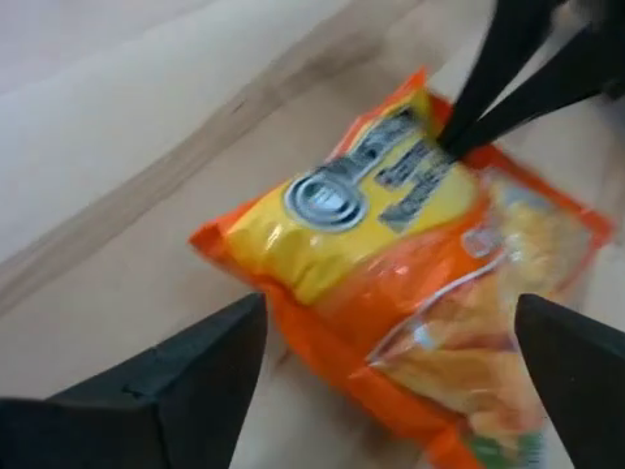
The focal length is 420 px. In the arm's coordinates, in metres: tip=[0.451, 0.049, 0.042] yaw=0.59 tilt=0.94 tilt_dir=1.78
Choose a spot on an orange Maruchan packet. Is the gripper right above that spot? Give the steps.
Orange Maruchan packet: at (393, 248)
Where the gripper would land: (383, 318)
Gap right in the picture ≈ 0.004 m
Gap up in the picture ≈ 0.022 m
Picture right, in the arm's axes = (cos(yaw), sin(yaw)) = (cos(0.59), sin(0.59)) = (0.831, 0.556)
Picture up, in the arm's axes = (-sin(yaw), cos(yaw)) = (-0.556, 0.831)
Move = gap right · picture right + gap up · picture up = 0.004 · (0.831, 0.556) + 0.022 · (-0.556, 0.831) = (-0.009, 0.021) m
Target = tip + move = (0.451, 0.049) + (-0.009, 0.021) = (0.442, 0.070) m
Distance to move = √((-0.009)² + 0.021²) = 0.023 m
Lined up (within 0.02 m)? 0.023 ≥ 0.02, so no
